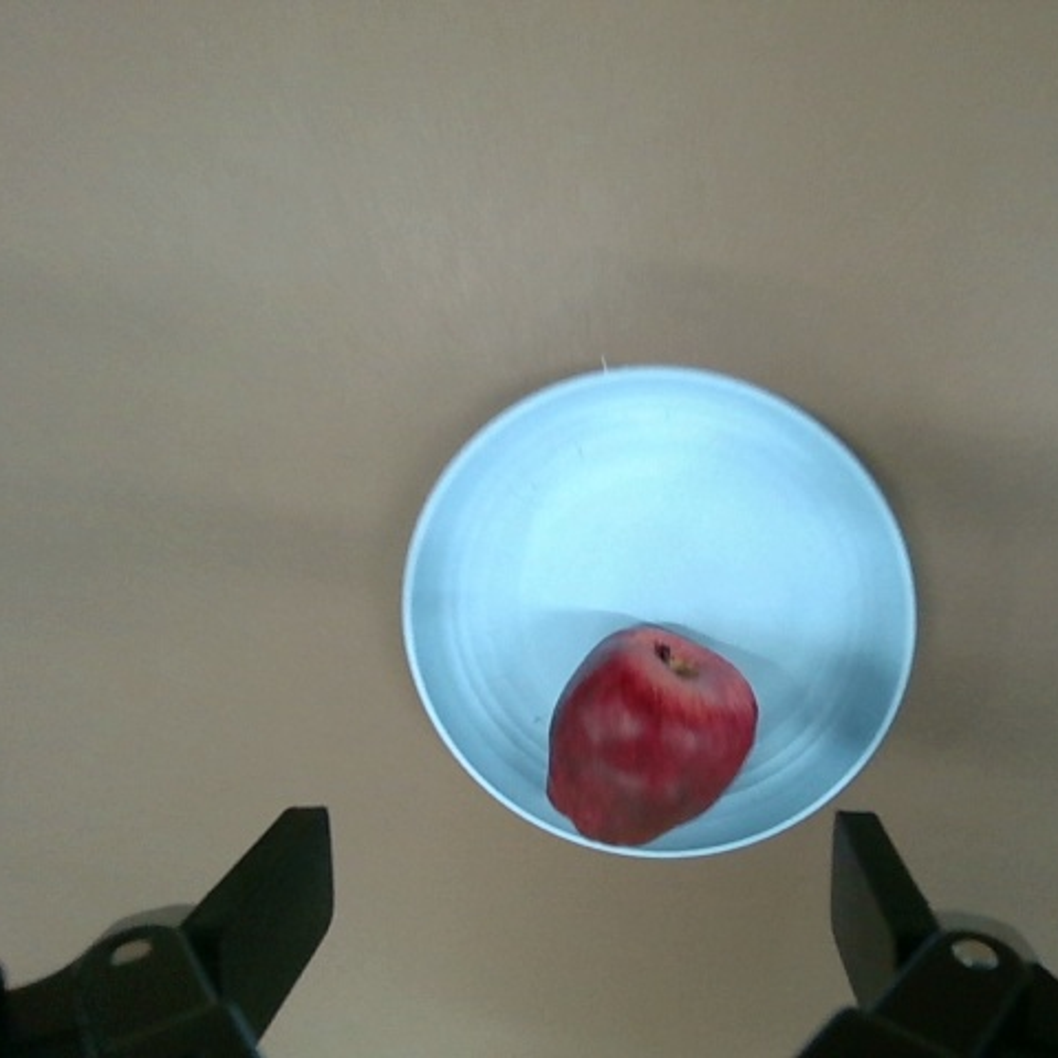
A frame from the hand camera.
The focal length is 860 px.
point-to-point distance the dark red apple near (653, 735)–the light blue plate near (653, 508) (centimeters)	9.0
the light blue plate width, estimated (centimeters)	20.0
